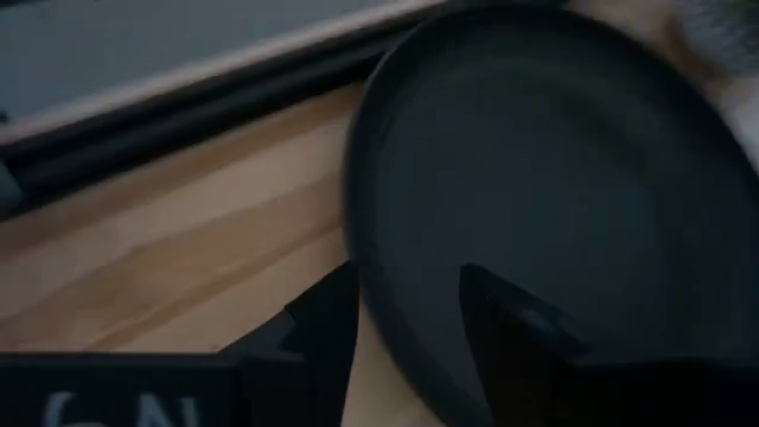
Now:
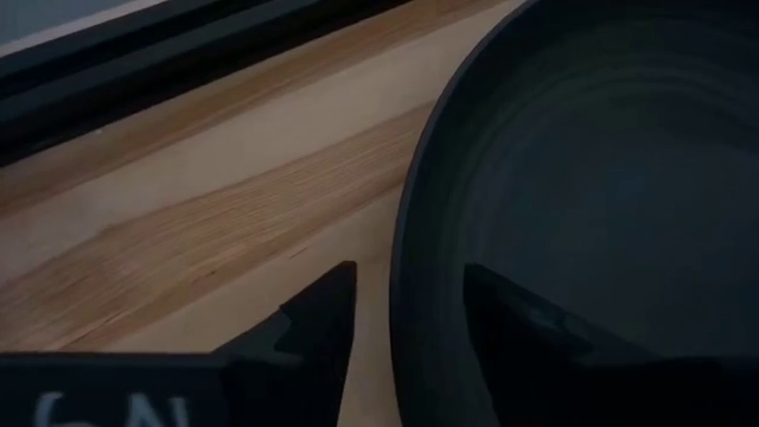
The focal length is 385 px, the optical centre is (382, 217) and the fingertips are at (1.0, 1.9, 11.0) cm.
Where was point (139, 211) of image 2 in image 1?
[157, 236]
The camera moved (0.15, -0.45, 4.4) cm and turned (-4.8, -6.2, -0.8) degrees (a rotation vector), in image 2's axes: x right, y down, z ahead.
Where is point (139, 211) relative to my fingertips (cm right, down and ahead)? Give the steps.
In image 1: (157, 236)
Lens distortion: small
Corrected for the turn = (157, 236) rotated by (4.8, 6.2, 0.8) degrees = (210, 201)
Parallax in x = 210 - 139 = 71 px
Pixels from centre = 210 - 382 = -172 px
Depth = (focal length * move right - pixels from centre * move ahead) / parallax = (385 * 0.15 - (-172) * 4.4) / 71 = (57.75 - (-756.8)) / 71 = 814.55 / 71 = 11.5 cm
Right of the camera = (x - centre x) * depth / focal length = (139 - 382) * 11.5 / 385 = -7.3 cm
Down from the camera = (y - centre y) * depth / focal length = (211 - 217) * 11.5 / 385 = -0.2 cm
Offset = (right, down, depth) - fingertips = (-7.3, -0.2, 11.5) - (1.0, 1.9, 11.0) = (-8.3, -2.1, 0.5) cm
Between the fingers? no
